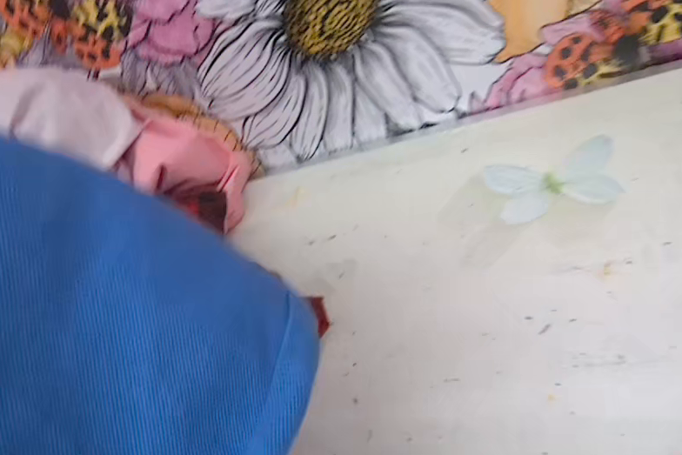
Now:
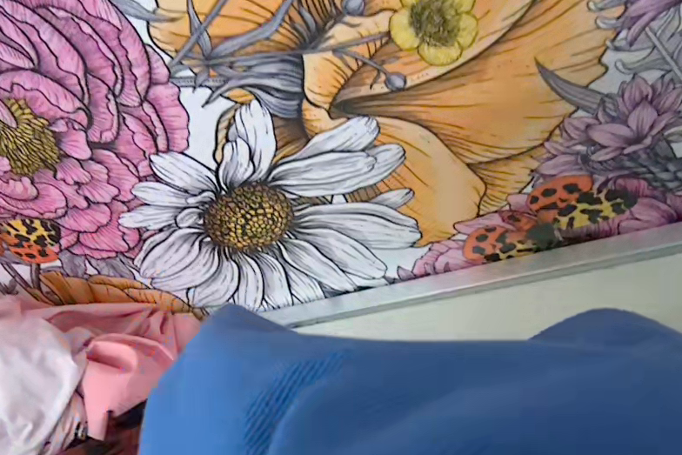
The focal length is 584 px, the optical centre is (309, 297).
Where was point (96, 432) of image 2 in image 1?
[145, 191]
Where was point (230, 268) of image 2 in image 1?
[296, 86]
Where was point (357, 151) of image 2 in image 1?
out of view
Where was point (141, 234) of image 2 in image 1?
[215, 27]
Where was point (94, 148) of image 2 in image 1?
out of view
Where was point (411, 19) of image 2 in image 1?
out of view
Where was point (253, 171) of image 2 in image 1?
out of view
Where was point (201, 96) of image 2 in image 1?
out of view
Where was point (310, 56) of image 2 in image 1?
out of view
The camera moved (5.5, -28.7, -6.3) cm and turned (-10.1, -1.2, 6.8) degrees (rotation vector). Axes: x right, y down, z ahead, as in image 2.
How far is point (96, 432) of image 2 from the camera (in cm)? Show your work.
Match in image 1: (145, 191)
Lens distortion: small, but non-square pixels can throw off triangulation
Depth ≈ 57.4 cm
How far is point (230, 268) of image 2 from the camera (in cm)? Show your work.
Match in image 1: (296, 86)
Lens distortion: small, but non-square pixels can throw off triangulation
Depth ≈ 64.2 cm
